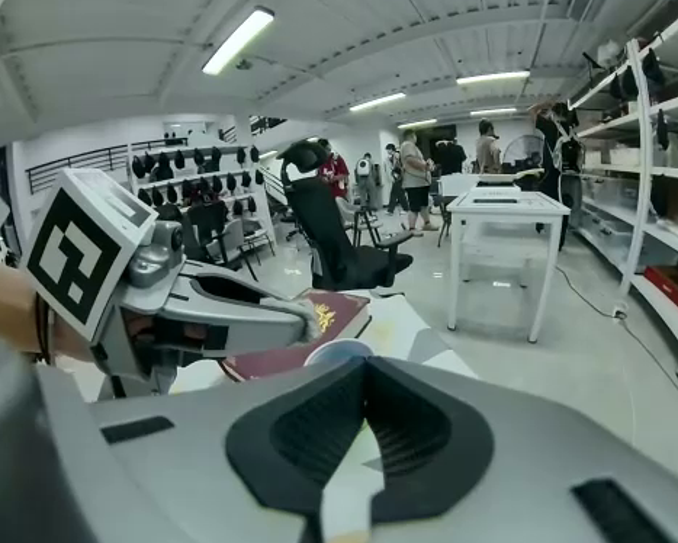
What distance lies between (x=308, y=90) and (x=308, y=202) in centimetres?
388.1

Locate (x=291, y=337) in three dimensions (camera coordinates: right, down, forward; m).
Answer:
(-0.036, 0.050, 0.163)

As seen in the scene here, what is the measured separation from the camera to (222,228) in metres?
2.893

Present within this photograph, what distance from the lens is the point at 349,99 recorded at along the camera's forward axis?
3976 mm

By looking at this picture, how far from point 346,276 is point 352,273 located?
45 millimetres

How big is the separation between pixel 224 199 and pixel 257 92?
216.1 cm

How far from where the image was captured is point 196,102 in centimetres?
286.9

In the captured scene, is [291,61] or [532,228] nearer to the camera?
[532,228]

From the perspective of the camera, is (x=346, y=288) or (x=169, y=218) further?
(x=169, y=218)

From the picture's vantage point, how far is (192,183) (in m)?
2.721

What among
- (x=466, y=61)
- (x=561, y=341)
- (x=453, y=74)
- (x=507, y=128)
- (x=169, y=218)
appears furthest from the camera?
(x=507, y=128)

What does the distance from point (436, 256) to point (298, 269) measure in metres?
1.722

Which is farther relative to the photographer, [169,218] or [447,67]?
[447,67]

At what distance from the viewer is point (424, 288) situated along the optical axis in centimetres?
182.7

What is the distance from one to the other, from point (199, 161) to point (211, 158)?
0.735 ft

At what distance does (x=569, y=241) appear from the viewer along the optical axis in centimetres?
191.0

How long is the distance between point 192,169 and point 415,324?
12.549 ft

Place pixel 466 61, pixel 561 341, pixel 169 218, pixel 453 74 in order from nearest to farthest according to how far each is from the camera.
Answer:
pixel 561 341 < pixel 169 218 < pixel 466 61 < pixel 453 74

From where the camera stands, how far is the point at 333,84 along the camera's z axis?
330.8 centimetres

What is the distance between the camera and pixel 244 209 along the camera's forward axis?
3.518m

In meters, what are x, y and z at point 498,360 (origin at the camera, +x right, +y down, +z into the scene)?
(0.854, 0.511, 0.978)

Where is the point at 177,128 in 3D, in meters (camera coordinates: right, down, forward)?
(-6.703, -5.532, 6.887)

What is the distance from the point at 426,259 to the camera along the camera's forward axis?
2371 mm
